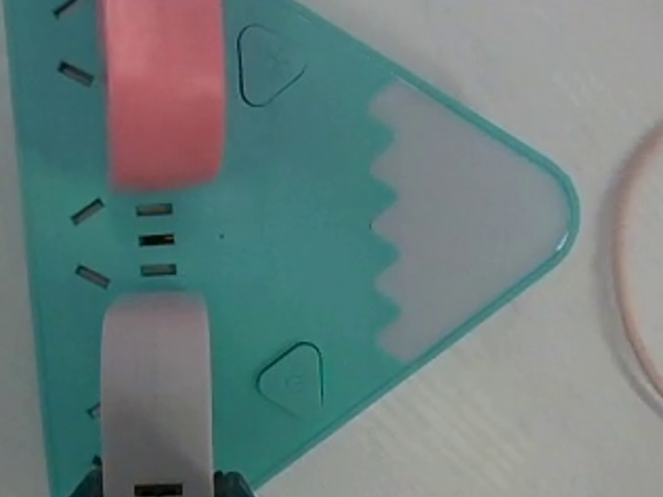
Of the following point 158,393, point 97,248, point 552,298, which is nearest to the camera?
point 158,393

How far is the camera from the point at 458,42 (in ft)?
0.72

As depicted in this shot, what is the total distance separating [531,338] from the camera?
9.01 inches

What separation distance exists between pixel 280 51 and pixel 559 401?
0.13 meters

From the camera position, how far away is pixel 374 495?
218 millimetres

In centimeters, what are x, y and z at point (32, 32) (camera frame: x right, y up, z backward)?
(-5.7, 4.1, -15.5)

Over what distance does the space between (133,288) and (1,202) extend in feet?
0.18

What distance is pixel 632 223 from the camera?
23.6cm

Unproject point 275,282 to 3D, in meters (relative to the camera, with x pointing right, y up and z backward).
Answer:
(-0.012, -0.007, -0.172)

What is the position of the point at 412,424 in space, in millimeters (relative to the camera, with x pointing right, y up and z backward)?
(21, -47, -220)

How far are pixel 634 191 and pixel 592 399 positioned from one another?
57 millimetres

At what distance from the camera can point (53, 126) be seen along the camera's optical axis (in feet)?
0.51

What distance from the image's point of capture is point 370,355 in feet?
0.61

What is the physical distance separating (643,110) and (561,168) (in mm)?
28

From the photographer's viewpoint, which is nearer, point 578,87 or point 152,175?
point 152,175

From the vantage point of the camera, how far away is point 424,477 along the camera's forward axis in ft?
0.73

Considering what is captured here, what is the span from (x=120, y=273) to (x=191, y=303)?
4.1cm

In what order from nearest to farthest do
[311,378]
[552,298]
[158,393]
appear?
[158,393] < [311,378] < [552,298]

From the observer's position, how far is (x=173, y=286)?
0.533ft

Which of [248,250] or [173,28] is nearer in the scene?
[173,28]

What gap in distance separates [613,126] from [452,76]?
47 millimetres

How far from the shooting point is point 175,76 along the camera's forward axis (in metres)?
0.12

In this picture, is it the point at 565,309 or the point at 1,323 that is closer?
the point at 1,323
